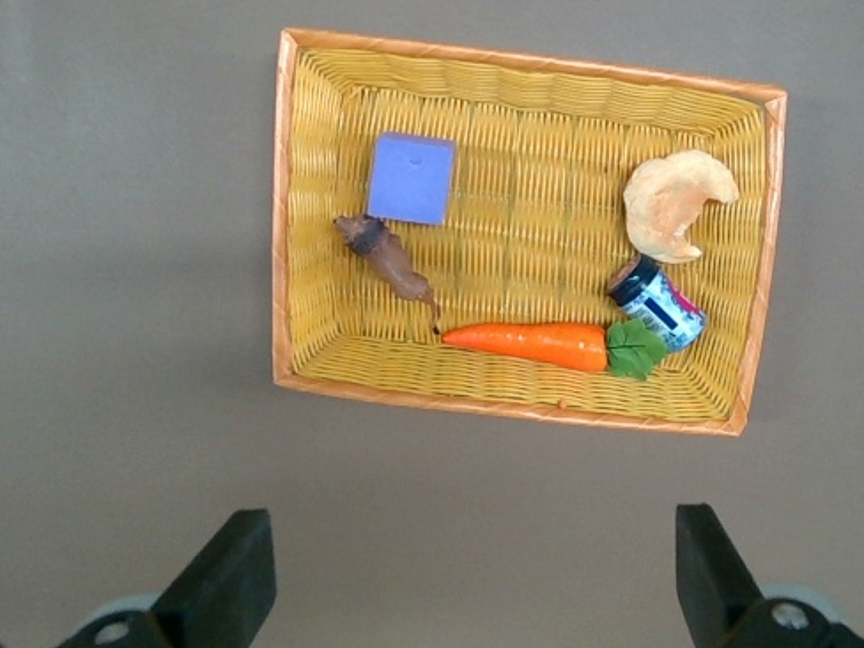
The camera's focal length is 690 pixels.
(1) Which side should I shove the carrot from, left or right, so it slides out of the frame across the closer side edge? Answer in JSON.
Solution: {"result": "left"}
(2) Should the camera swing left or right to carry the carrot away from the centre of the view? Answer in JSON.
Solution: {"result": "left"}
